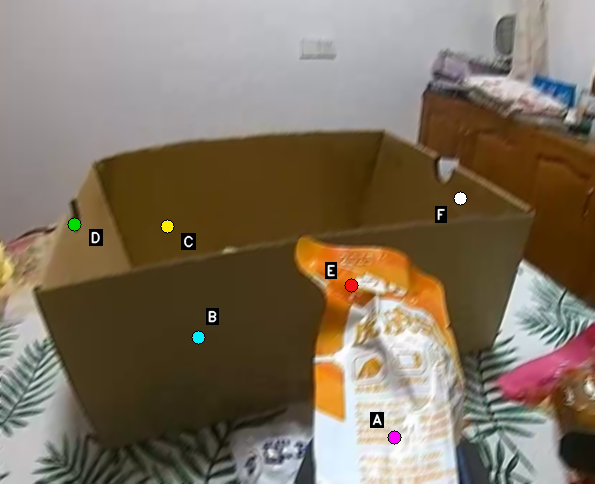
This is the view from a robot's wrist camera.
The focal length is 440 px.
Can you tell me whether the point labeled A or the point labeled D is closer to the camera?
point labeled A
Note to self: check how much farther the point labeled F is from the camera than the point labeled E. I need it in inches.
7.9
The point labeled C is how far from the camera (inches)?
17.3
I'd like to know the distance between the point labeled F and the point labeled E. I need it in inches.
9.4
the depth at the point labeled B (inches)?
9.1
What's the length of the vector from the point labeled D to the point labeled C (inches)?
5.7
